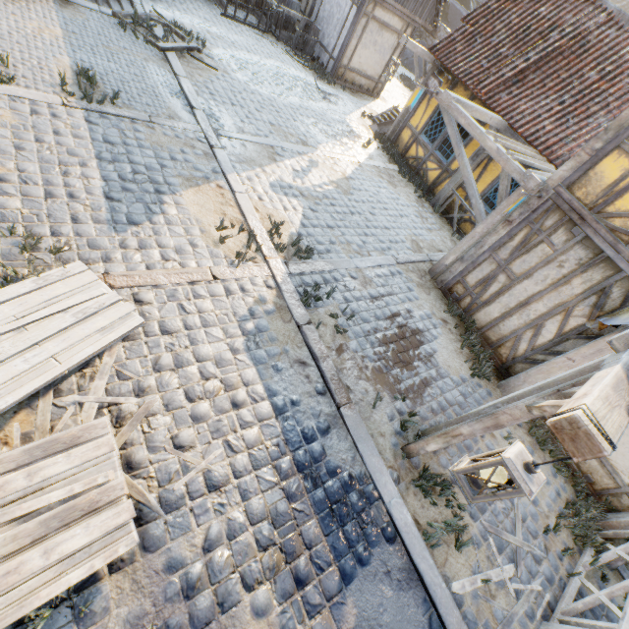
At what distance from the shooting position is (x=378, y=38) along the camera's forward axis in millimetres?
12859

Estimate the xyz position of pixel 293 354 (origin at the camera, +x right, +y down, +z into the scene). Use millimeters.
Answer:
(-327, 616, 4871)

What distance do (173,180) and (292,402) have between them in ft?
15.1

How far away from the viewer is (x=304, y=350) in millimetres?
5004

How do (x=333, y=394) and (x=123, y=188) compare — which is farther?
(x=123, y=188)

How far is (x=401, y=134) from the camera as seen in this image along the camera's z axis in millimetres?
11516

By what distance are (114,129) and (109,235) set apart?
2743 millimetres

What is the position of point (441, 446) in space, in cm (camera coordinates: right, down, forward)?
(170, 176, 420)

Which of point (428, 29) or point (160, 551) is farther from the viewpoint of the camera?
point (428, 29)

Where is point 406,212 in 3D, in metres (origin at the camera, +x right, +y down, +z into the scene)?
(2.78, -3.08, 9.53)

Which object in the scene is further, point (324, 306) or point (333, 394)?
point (324, 306)

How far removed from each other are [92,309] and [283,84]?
10.7 metres

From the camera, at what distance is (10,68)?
5598mm

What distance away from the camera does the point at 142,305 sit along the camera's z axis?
4.23 m

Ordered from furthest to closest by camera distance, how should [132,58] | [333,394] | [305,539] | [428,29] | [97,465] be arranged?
[428,29], [132,58], [333,394], [305,539], [97,465]

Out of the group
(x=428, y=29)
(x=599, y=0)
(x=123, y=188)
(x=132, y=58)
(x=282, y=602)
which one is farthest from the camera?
(x=428, y=29)

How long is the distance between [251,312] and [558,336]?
5.83m

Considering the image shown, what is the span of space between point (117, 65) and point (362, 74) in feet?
34.6

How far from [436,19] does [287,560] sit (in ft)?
61.0

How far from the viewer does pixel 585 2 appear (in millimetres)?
8602

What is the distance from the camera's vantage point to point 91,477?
2828 millimetres

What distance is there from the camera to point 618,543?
5750mm

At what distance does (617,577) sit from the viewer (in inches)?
208
